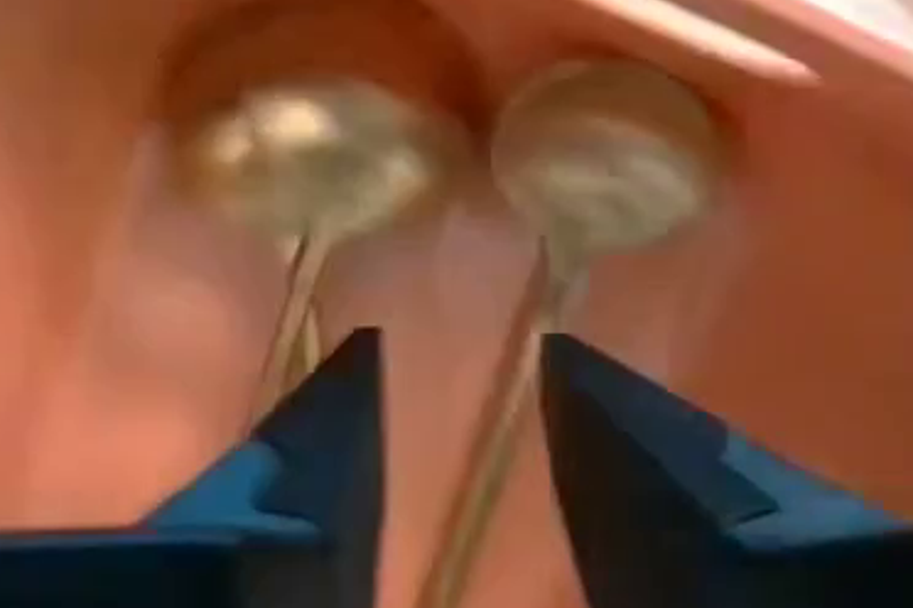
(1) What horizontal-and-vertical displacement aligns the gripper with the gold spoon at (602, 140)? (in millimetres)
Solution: Right: 21 mm and up: 23 mm.
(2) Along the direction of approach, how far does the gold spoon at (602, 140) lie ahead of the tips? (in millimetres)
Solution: 31 mm.
